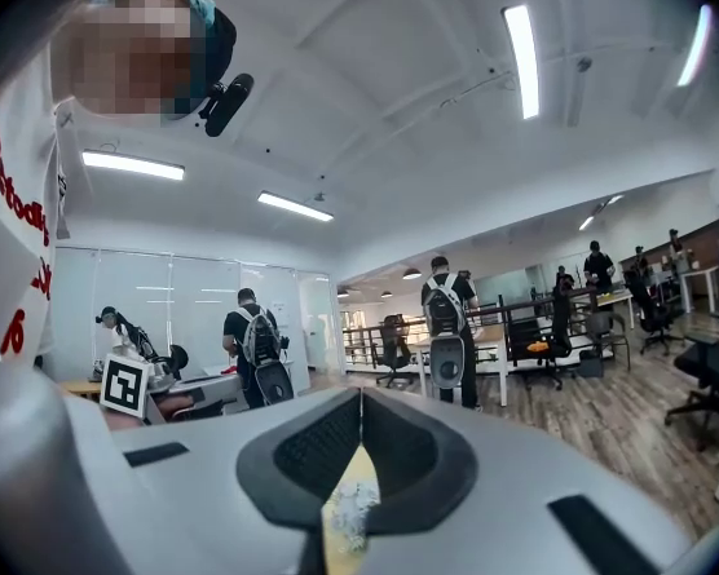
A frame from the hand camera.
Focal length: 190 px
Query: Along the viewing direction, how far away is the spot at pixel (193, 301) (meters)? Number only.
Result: 2.431
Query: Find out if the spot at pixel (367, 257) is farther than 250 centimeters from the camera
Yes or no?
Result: Yes
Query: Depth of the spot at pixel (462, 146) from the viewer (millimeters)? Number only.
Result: 2709
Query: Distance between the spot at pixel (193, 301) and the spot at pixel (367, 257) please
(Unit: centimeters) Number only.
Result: 326.2
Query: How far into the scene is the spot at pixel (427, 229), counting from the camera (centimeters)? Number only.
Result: 324.5
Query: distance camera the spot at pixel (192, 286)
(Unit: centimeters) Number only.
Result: 245.8
